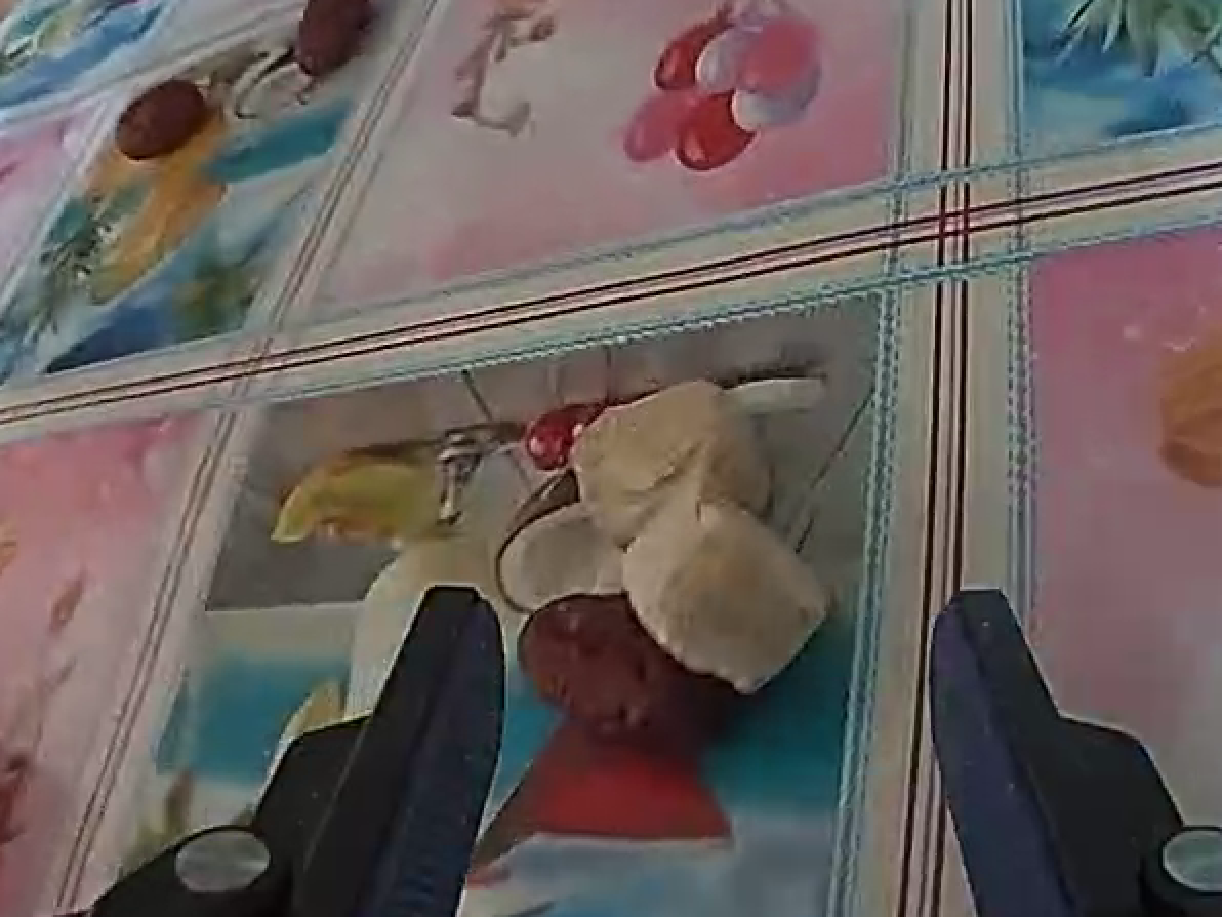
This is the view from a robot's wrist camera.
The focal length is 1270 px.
width of the beige walnut-like nut at (724,593) (mm) = 23
camera-to-beige walnut-like nut at (724,593) distance (mm) = 145
